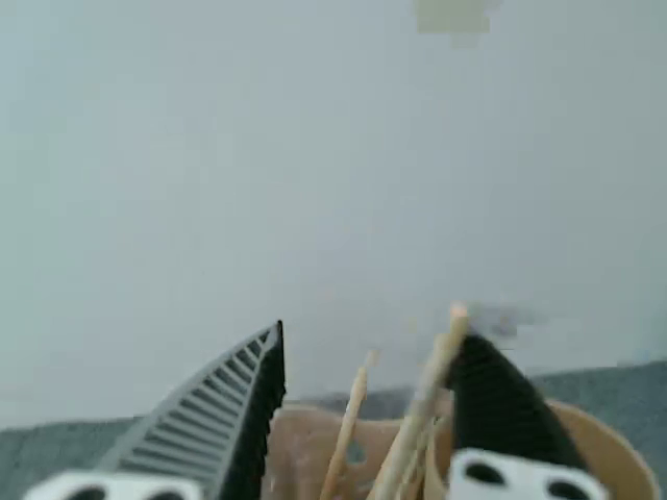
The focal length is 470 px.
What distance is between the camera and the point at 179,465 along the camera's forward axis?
0.08 meters

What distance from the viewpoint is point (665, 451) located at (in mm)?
364

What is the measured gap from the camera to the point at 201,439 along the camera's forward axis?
0.08m

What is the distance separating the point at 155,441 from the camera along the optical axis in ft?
0.27

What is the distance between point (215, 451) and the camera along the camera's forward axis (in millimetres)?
81
